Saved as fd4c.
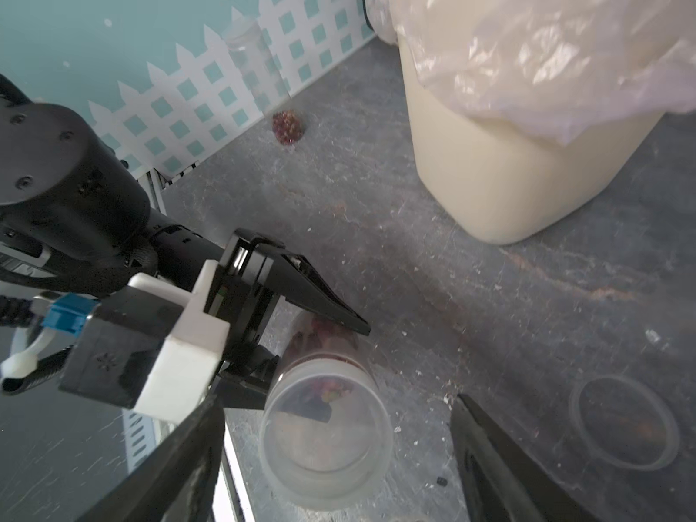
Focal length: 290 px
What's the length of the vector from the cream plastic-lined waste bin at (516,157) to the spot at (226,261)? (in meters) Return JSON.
{"answer_m": 0.222}
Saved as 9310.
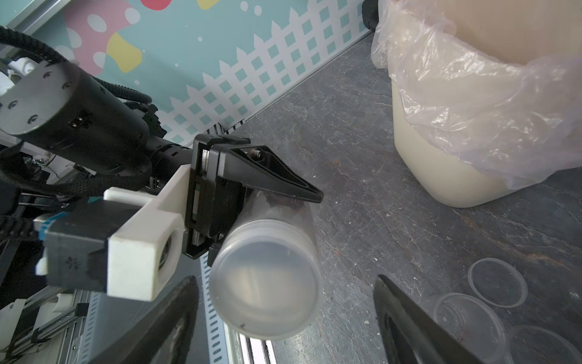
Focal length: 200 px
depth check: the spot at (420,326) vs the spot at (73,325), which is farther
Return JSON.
{"answer": "spot at (73,325)"}
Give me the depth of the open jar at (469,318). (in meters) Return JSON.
{"answer_m": 0.274}
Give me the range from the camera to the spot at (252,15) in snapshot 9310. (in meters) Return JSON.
{"answer_m": 0.546}
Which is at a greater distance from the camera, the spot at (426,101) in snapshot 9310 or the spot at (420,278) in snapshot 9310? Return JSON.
{"answer": "spot at (420,278) in snapshot 9310"}
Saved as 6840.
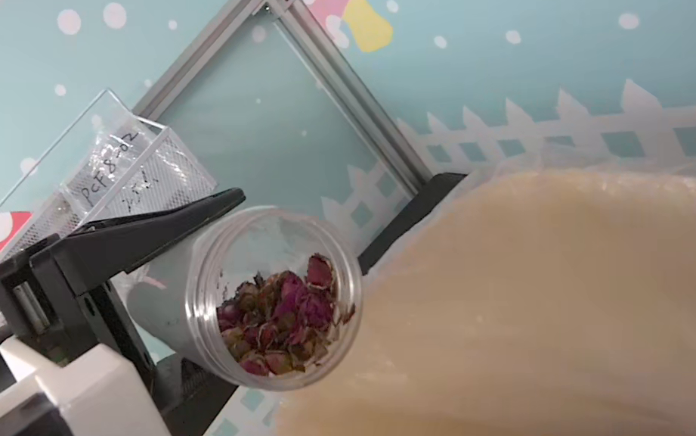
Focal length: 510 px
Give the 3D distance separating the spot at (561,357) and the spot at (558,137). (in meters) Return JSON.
{"answer_m": 0.352}
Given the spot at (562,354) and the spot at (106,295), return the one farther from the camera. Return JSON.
{"answer": "spot at (562,354)"}
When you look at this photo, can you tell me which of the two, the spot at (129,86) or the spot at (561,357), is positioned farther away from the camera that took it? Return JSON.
{"answer": "spot at (129,86)"}
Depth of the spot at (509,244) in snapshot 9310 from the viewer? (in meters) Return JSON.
{"answer_m": 0.291}
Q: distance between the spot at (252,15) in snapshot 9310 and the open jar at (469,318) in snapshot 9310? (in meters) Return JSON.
{"answer_m": 0.726}
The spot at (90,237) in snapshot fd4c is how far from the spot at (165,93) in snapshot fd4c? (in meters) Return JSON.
{"answer_m": 0.532}
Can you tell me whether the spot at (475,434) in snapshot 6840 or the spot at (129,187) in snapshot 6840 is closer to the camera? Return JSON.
{"answer": "spot at (475,434) in snapshot 6840"}
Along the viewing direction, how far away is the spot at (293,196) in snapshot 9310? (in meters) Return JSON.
{"answer_m": 0.154}
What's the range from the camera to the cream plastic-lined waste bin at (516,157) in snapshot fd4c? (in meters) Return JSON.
{"answer_m": 0.226}
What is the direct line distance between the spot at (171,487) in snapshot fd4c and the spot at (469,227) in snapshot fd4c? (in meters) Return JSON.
{"answer_m": 0.341}
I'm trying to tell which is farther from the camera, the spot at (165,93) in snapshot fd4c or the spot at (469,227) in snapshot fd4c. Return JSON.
{"answer": "spot at (165,93) in snapshot fd4c"}
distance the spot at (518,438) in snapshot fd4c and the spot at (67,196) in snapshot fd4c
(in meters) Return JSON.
{"answer_m": 0.363}
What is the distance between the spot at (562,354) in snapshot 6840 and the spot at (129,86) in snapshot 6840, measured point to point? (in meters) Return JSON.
{"answer_m": 0.534}
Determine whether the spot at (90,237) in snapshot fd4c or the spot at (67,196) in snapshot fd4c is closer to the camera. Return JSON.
{"answer": "spot at (67,196) in snapshot fd4c"}
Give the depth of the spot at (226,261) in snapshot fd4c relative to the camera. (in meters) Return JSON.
{"answer_m": 0.176}
